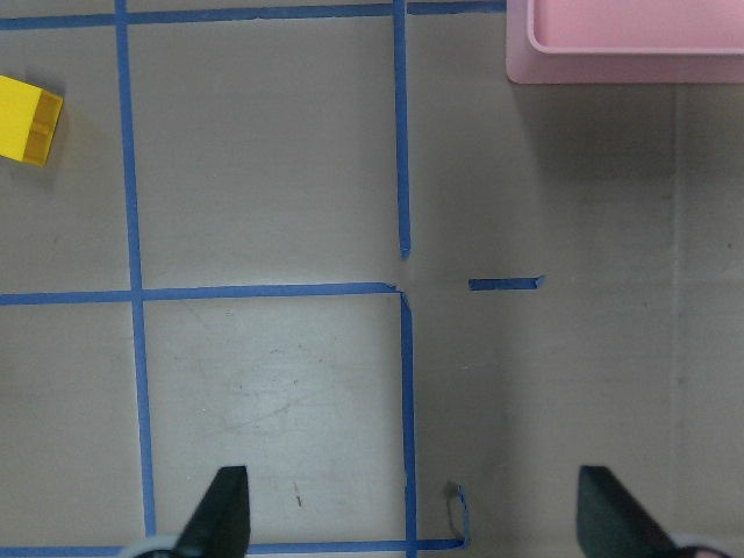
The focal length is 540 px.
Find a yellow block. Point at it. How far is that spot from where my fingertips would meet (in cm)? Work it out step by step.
Where the fingertips would meet: at (416, 474), depth ≈ 16.0 cm
Yellow block: at (29, 109), depth ≈ 44.1 cm
Ahead = object depth - fingertip depth = 44.1 - 16.0 = 28.1 cm
Right of the fingertips ≈ -29.6 cm
Down from the fingertips ≈ -19.8 cm
Straight-line distance = sqrt(ahead^2 + right^2 + down^2) = sqrt(28.1^2 + (-29.6)^2 + (-19.8)^2) = 45.4 cm
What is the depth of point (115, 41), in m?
0.466
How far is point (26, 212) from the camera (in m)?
0.477
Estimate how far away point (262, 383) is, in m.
0.487
